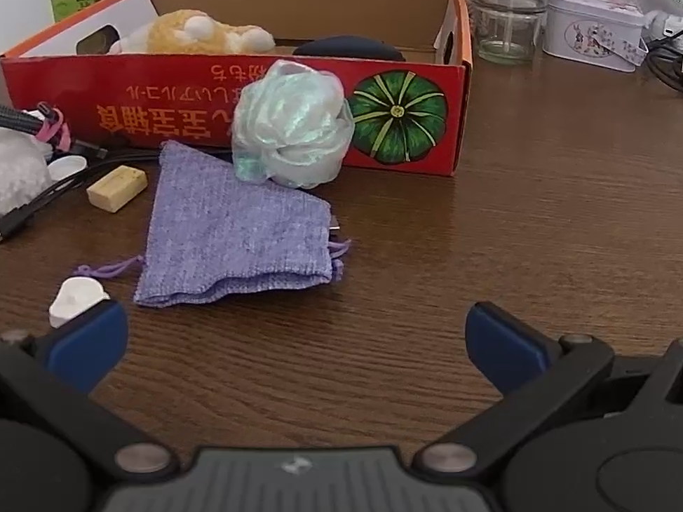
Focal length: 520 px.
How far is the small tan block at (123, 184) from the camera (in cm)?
31.0
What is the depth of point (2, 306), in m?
0.224
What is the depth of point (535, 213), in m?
0.267
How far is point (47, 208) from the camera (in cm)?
29.1
